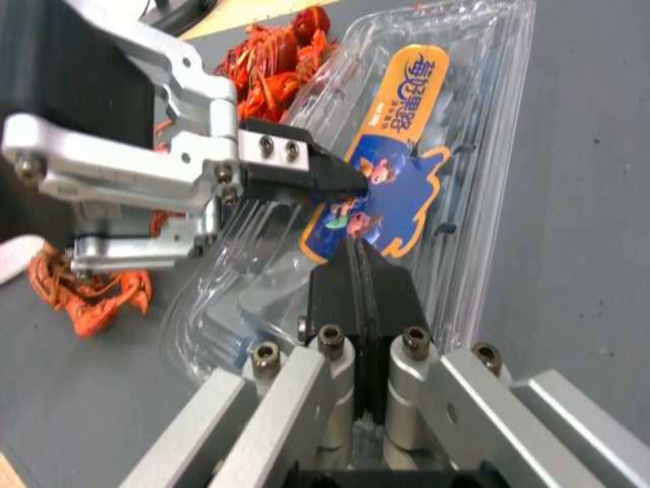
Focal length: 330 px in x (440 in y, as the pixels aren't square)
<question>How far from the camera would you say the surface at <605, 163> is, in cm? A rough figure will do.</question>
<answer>Roughly 15 cm.</answer>
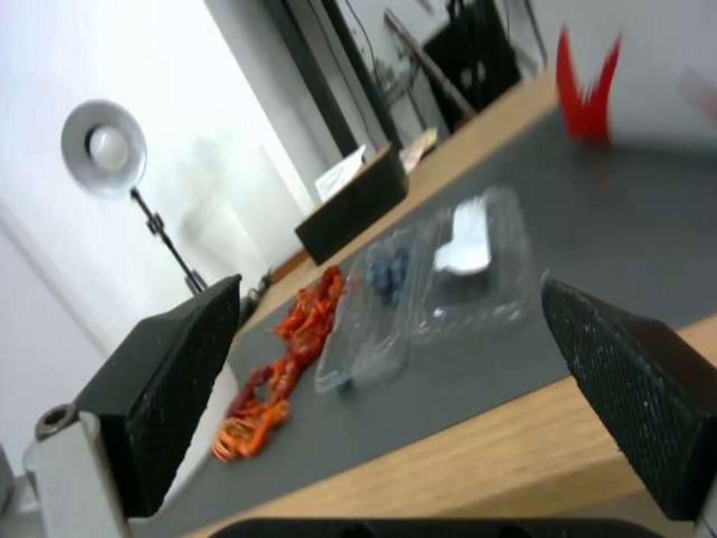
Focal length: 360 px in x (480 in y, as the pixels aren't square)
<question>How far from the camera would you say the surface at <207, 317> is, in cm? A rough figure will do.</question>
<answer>Roughly 10 cm.</answer>
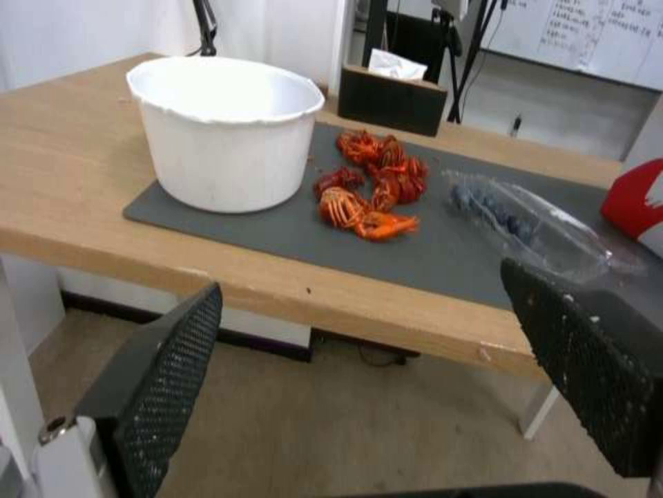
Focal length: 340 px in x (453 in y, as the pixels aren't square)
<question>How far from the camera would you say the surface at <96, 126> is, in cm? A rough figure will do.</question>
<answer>Roughly 51 cm.</answer>
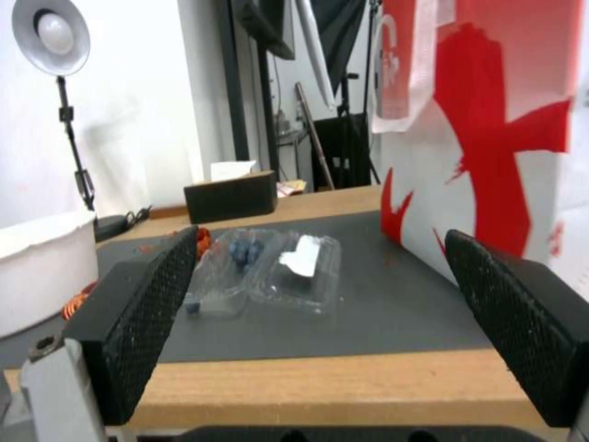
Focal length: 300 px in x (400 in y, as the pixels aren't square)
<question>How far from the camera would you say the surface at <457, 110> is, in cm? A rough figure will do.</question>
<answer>Roughly 28 cm.</answer>
